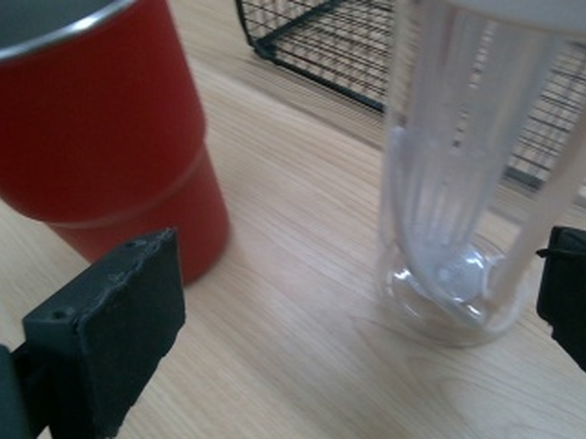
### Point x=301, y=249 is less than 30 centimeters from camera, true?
yes

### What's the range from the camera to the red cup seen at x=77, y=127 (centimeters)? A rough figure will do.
Looks like 12 centimeters.

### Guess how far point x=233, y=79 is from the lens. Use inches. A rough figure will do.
13 inches.

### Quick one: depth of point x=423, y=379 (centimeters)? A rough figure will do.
I'd estimate 17 centimeters.

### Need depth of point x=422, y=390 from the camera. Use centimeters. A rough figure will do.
16 centimeters.

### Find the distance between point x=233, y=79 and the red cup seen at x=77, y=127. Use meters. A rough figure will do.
Around 0.22 meters.

